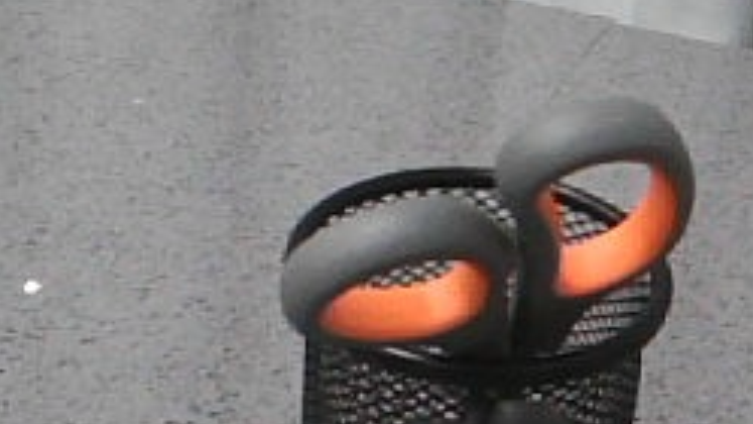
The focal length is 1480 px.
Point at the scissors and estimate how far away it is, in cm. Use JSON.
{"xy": [473, 289], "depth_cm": 29.2}
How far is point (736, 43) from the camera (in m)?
0.740
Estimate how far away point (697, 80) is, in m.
0.678
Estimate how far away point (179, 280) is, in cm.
48.9
